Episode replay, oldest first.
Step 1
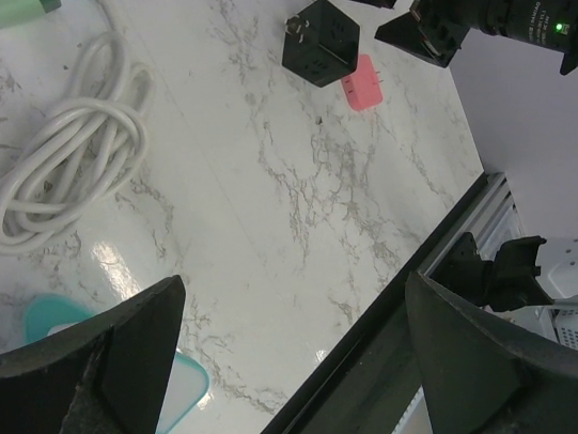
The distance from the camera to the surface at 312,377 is 44.6 cm.
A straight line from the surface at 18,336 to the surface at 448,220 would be 58.8 cm long.
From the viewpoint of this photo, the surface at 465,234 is 67.5 cm away.
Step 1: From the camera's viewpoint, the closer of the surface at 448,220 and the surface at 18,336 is the surface at 18,336.
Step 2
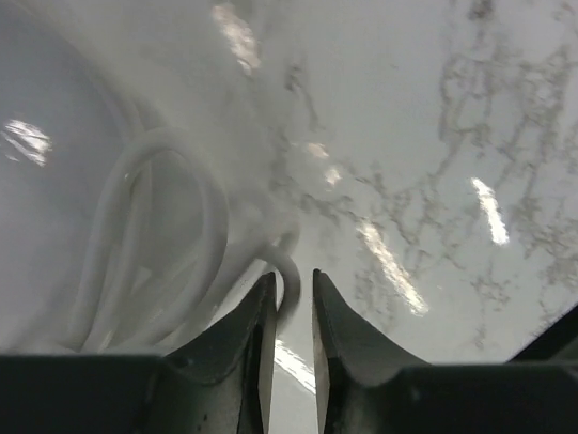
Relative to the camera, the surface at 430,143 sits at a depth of 17.8 cm.
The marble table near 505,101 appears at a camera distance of 18.3 cm.
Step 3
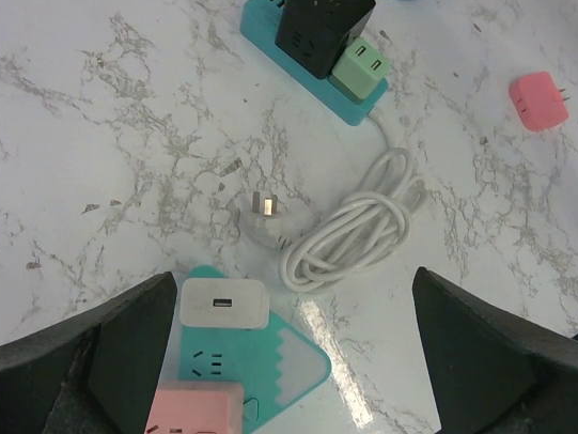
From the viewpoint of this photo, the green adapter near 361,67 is 36.3 cm away.
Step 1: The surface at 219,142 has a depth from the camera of 40.1 cm.
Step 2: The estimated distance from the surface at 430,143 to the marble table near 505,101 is 4.1 cm.
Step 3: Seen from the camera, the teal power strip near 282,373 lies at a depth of 31.1 cm.
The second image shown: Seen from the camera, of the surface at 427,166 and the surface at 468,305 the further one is the surface at 468,305.
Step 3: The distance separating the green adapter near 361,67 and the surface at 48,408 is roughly 34.8 cm.
